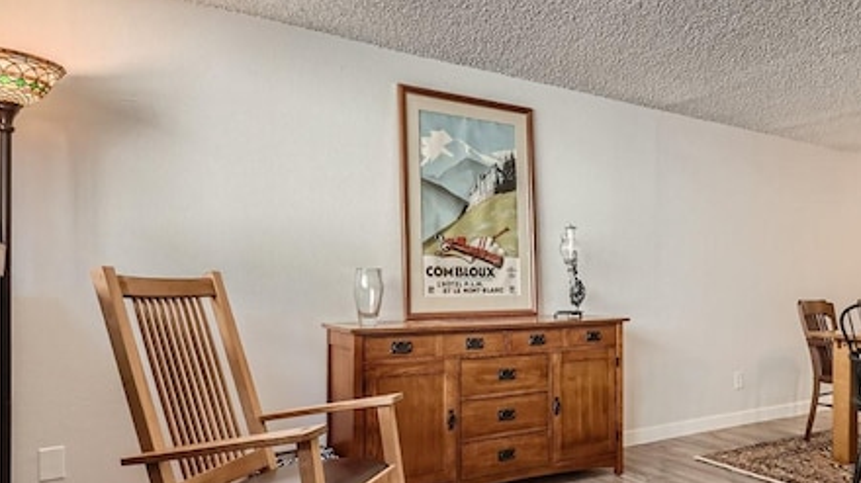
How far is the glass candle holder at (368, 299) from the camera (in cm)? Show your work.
Edges: (367, 267), (367, 323)
Physical span ≈ 25.0 cm
Span in pixels = 323 − 267 = 56 px
Focal length ≈ 650 px
Distance = focal length × physical span / span in pixels = 650 × 25.0 / 56 = 290.2 cm
